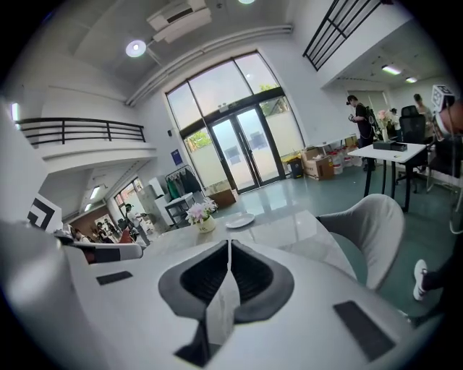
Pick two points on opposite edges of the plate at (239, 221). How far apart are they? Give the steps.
Actual span ≈ 17.3 cm
Edge pixels: (226, 226), (253, 215)
Span in the image = √((253 - 226)² + (226 - 215)²) = 29 px
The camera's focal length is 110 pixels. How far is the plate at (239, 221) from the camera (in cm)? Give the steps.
Distance = focal length · actual span / span in the image = 110 · 17.3 / 29 = 65.6 cm
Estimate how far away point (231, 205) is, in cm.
286.0
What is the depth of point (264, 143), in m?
2.970
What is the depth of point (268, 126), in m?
2.829
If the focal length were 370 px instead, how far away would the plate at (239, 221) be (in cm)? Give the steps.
Distance = focal length · actual span / span in the image = 370 · 17.3 / 29 = 220.7 cm
